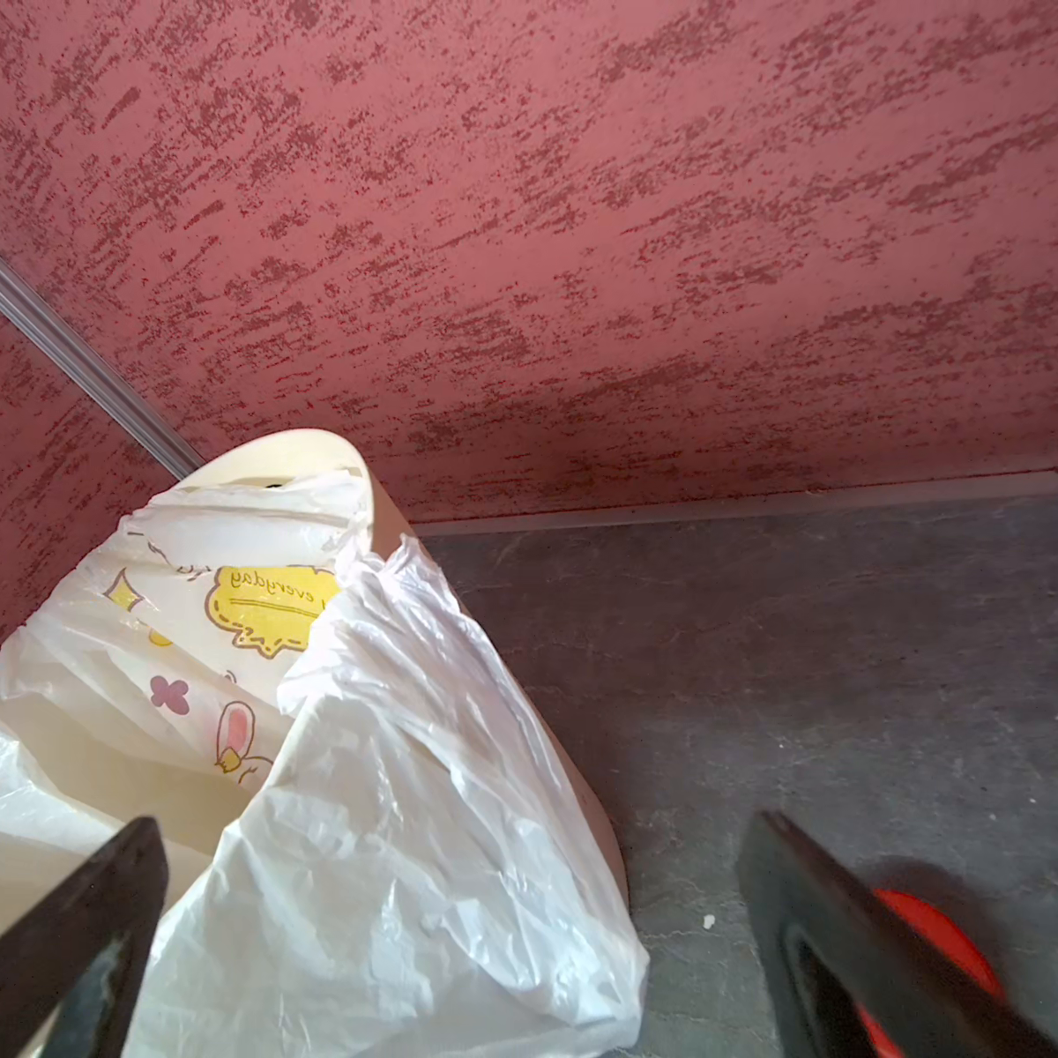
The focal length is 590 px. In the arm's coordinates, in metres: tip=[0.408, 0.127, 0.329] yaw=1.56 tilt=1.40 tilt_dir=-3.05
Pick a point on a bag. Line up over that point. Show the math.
Bag: pixel (395, 912)
Where the gripper would land: (624, 997)
Offset right in the image: about -0.054 m
Offset up in the image: about 0.021 m
Image right, in the arm's axes = (cos(yaw), sin(yaw)) = (cos(1.56), sin(1.56)) = (0.011, 1.000)
Image up, in the arm's axes = (-sin(yaw), cos(yaw)) = (-1.000, 0.011)
Move = offset right * image right + offset up * image up = -0.054 * (0.011, 1.000) + 0.021 * (-1.000, 0.011) = (-0.022, -0.054) m
Target = tip + move = (0.408, 0.127) + (-0.022, -0.054) = (0.386, 0.073) m
Distance to move = sqrt((-0.022)^2 + (-0.054)^2) = 0.058 m
Lined up already (within 0.02 m)? 0.058 >= 0.02, so no
